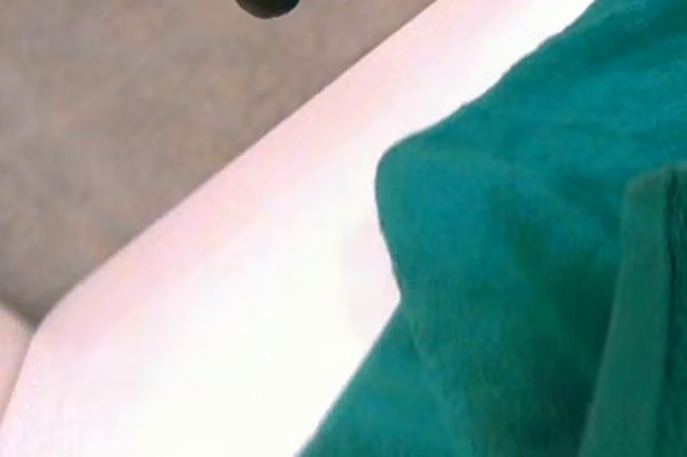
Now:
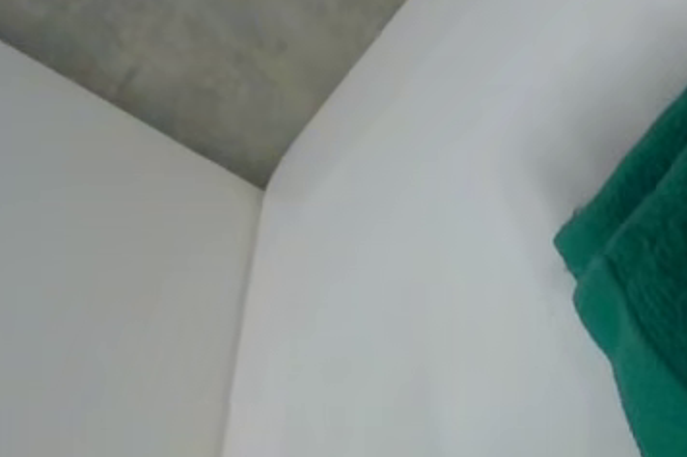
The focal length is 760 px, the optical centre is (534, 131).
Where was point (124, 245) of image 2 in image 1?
out of view
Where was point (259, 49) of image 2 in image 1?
[63, 198]
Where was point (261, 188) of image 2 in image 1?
[33, 323]
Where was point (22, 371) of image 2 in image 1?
out of view
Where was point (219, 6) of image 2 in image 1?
[33, 155]
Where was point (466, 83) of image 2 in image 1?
[246, 282]
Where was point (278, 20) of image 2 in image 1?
[89, 175]
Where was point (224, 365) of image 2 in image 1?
out of view
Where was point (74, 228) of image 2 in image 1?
out of view
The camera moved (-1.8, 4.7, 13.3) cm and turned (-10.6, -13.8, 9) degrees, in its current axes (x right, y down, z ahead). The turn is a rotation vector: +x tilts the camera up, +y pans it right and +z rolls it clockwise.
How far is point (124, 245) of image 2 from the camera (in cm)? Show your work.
Match in image 1: out of view, so can't triangulate
Estimated depth: about 47.4 cm
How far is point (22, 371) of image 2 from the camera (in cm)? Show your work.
Match in image 1: out of view, so can't triangulate
Estimated depth: about 35.5 cm
